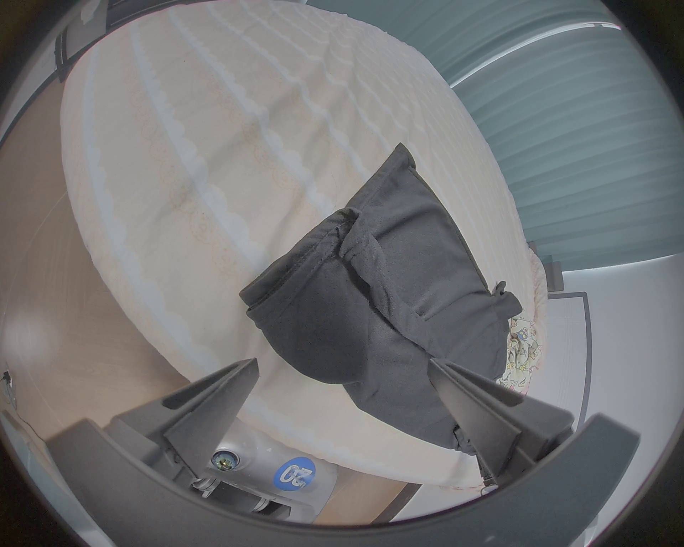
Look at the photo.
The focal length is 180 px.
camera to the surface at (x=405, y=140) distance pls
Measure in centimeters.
It's about 25.0 cm away.

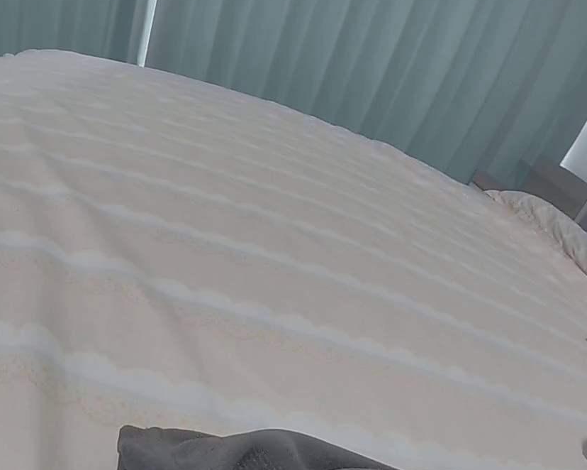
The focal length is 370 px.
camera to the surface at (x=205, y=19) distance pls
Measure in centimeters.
It's about 122.1 cm away.

